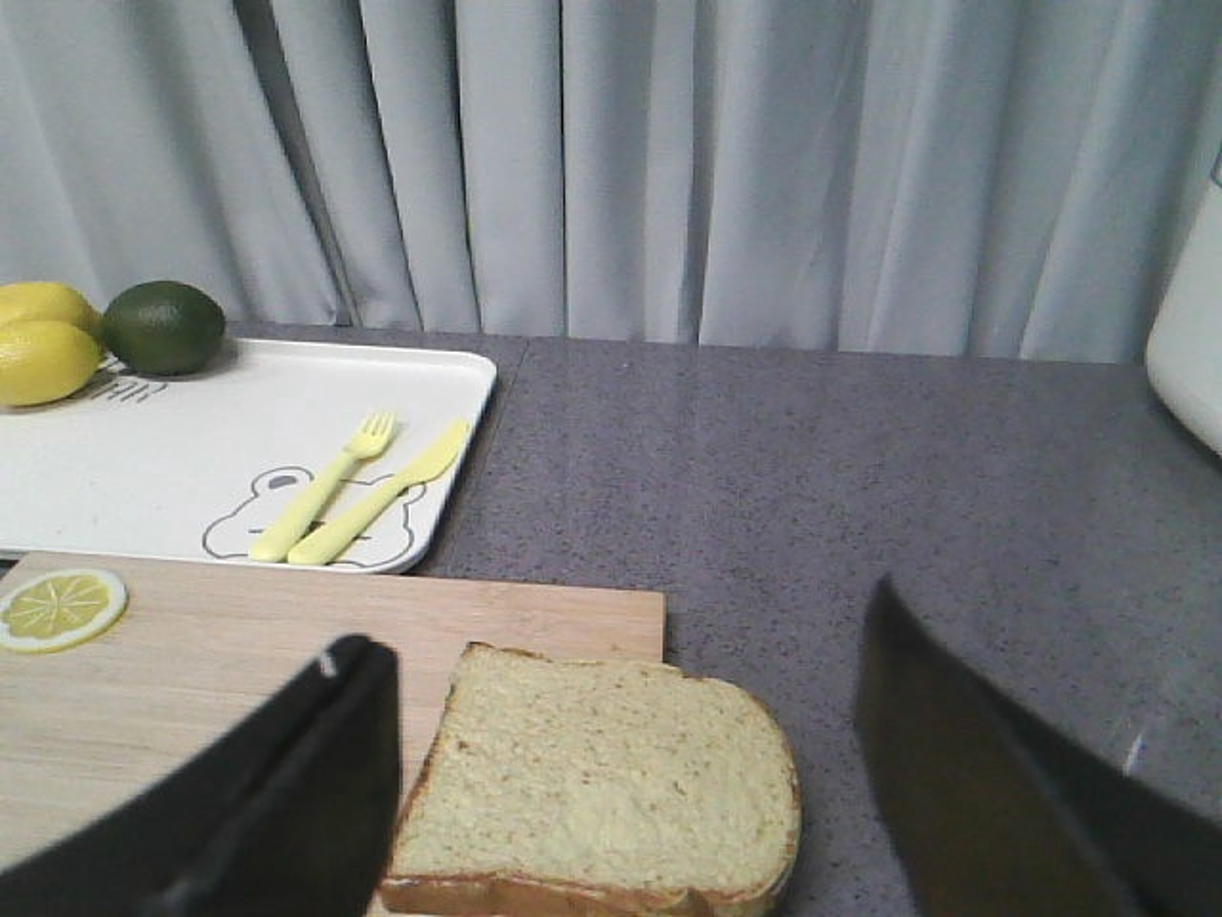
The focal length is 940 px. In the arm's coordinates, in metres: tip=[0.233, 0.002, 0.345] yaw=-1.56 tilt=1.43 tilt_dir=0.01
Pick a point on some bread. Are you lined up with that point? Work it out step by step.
Bread: at (604, 782)
Going straight down, the gripper lands: below the image
Offset right in the image ≈ -0.008 m
Offset up in the image ≈ 0.159 m
Image right, in the arm's axes = (cos(yaw), sin(yaw)) = (cos(-1.56), sin(-1.56)) = (0.011, -1.000)
Image up, in the arm's axes = (-sin(yaw), cos(yaw)) = (1.000, 0.011)
Move = offset right * image right + offset up * image up = -0.008 * (0.011, -1.000) + 0.159 * (1.000, 0.011) = (0.159, 0.010) m
Goal = tip + move = (0.233, 0.002) + (0.159, 0.010) = (0.392, 0.012) m
Length of the move = sqrt(0.159^2 + 0.010^2) = 0.159 m
Lined up (within 0.02 m)? 0.159 >= 0.02, so no
